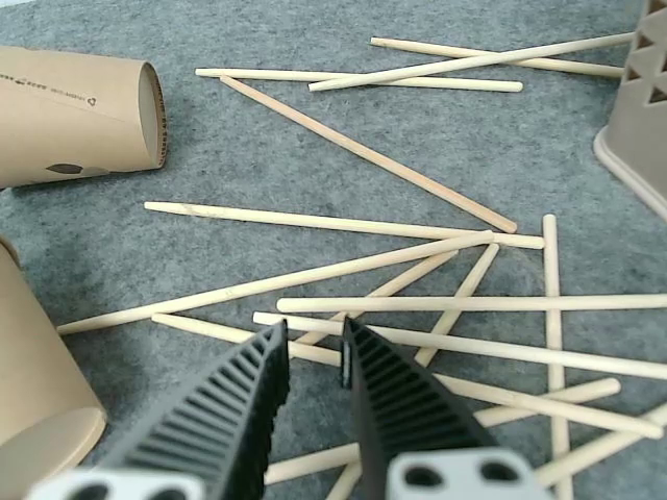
Between the surface at 320,219 and the surface at 473,329, the greater distance from the camera belongs to the surface at 320,219.
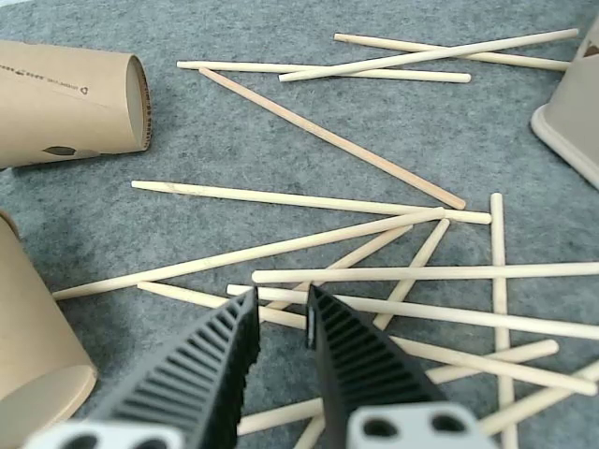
Between the surface at 52,82 and the surface at 282,137, the greater distance from the camera belongs to the surface at 282,137.
